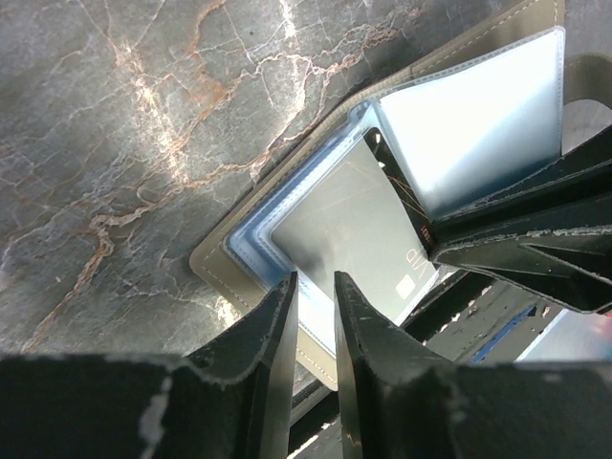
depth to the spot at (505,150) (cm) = 16.2
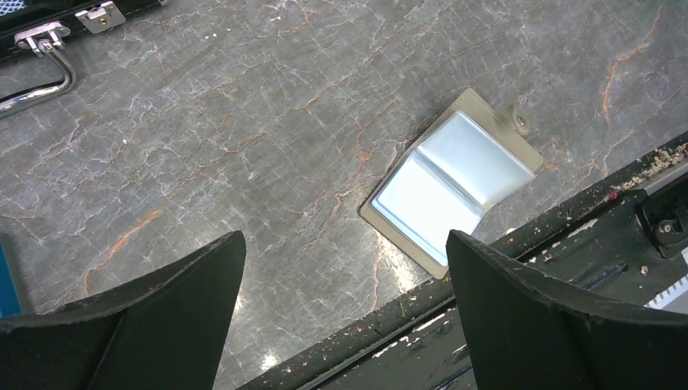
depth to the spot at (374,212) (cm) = 32.9
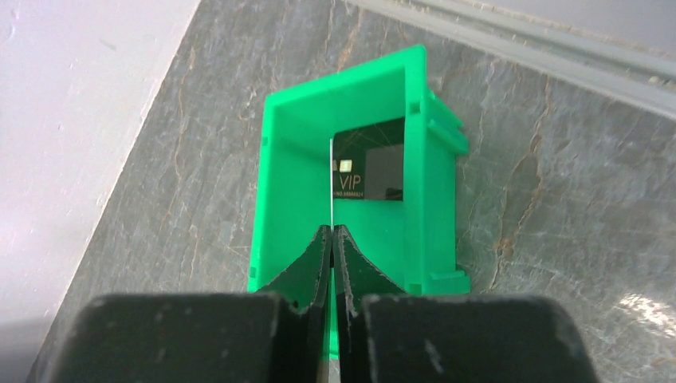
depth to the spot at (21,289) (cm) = 57.9
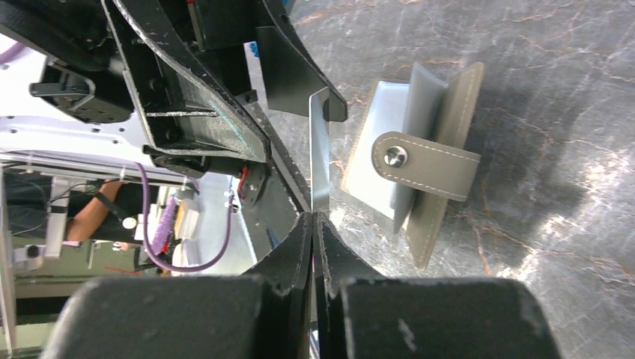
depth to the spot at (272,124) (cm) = 48.3
